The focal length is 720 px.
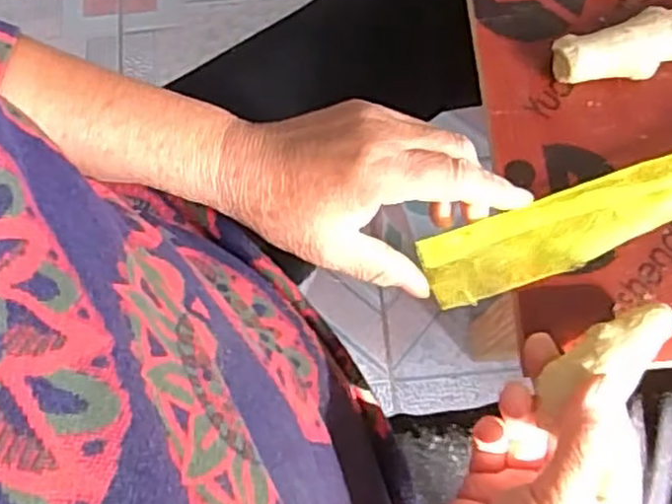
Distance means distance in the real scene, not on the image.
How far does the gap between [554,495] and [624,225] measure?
0.520 feet

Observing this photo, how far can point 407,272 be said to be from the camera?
359 mm

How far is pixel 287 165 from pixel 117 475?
0.652 ft

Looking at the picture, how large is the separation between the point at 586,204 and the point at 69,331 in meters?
0.28

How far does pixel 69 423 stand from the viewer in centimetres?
16.2

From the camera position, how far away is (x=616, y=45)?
15.17 inches

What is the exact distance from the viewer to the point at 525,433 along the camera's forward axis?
338 mm

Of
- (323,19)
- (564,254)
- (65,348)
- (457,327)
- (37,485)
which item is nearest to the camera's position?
(37,485)

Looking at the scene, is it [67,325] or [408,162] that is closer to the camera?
[67,325]

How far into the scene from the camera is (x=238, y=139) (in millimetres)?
346

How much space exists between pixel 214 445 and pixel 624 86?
12.30 inches

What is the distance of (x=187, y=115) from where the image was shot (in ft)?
1.14

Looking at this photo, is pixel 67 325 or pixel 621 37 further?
pixel 621 37

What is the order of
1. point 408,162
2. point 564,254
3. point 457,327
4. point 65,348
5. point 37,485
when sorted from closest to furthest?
point 37,485, point 65,348, point 408,162, point 564,254, point 457,327

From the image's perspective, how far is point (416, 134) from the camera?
33.8 centimetres

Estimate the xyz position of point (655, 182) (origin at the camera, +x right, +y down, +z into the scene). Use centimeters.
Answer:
(16.4, -3.6, 37.1)

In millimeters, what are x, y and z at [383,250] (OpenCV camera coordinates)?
(23, -1, 354)

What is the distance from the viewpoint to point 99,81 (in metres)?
0.34

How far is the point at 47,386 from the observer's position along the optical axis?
0.533 feet

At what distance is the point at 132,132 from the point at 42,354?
7.57 inches

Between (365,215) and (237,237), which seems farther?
(237,237)

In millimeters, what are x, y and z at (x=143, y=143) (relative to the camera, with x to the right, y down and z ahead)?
(-92, -52, 339)

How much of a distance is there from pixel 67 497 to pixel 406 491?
24.8 cm
